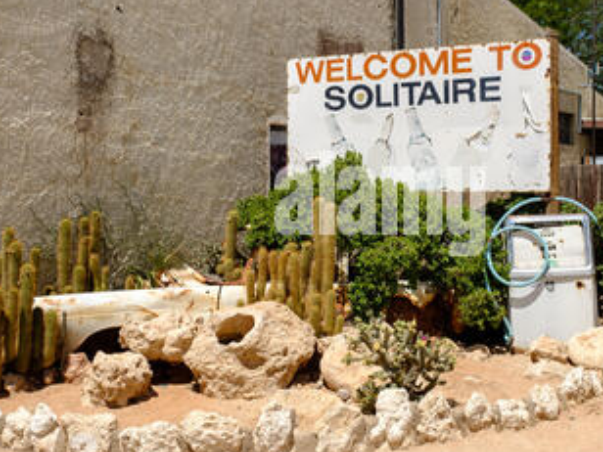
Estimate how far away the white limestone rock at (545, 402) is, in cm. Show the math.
Edges: (546, 384), (546, 420)
Physical size ≈ 23.9 cm
Apparent size = 420 − 384 = 36 px
Focal length ≈ 860 px
Depth = focal length × physical size ÷ apparent size = 860 × 23.9 ÷ 36 = 570.9 cm
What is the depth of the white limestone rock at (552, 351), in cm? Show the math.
Edges: (528, 350), (567, 351)
Physical size ≈ 32.0 cm
Apparent size = √((567 − 528)² + (351 − 350)²) = 39 px
Depth = focal length × physical size ÷ apparent size = 860 × 32.0 ÷ 39 = 705.6 cm
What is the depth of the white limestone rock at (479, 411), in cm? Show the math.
Edges: (476, 392), (476, 431)
Physical size ≈ 24.9 cm
Apparent size = 431 − 392 = 39 px
Depth = focal length × physical size ÷ apparent size = 860 × 24.9 ÷ 39 = 549.1 cm
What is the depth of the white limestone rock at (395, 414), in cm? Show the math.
Edges: (393, 387), (393, 448)
Physical size ≈ 36.9 cm
Apparent size = 448 − 387 = 61 px
Depth = focal length × physical size ÷ apparent size = 860 × 36.9 ÷ 61 = 520.2 cm
